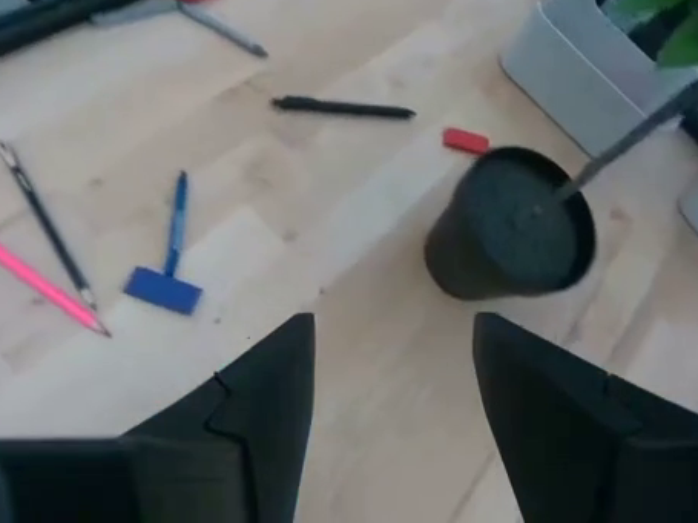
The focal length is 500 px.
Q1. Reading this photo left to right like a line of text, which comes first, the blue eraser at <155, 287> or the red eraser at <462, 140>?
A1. the blue eraser

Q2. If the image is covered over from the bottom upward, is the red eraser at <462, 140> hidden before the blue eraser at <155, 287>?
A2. no

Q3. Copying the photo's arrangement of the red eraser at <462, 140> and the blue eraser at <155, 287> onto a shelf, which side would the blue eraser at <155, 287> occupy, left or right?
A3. left

